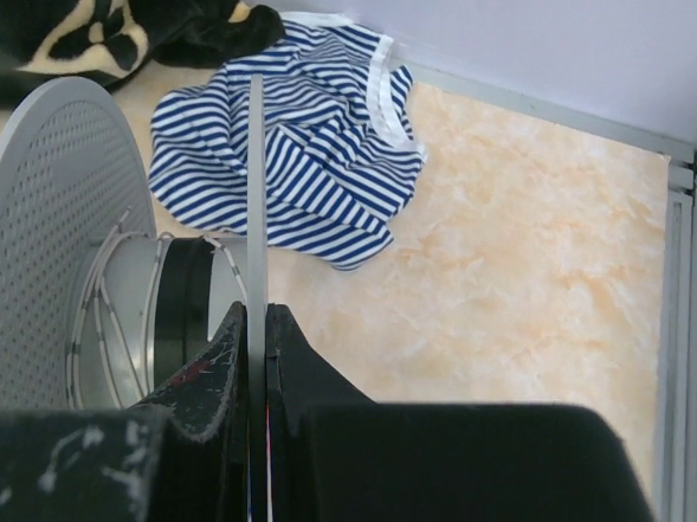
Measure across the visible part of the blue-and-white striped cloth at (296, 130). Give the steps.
True size ≈ 22.7 cm
Edge pixels: (167, 94), (421, 165)
Size in pixels = √((421 − 167)² + (165 − 94)²) = 264 px
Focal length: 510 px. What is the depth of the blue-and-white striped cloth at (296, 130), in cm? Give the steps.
Depth = focal length × true size / size in pixels = 510 × 22.7 / 264 = 43.9 cm
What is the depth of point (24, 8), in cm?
34.4
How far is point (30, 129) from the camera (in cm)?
14.0
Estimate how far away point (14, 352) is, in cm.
13.0
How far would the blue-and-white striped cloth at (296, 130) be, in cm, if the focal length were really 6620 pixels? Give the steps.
Depth = focal length × true size / size in pixels = 6620 × 22.7 / 264 = 569.2 cm
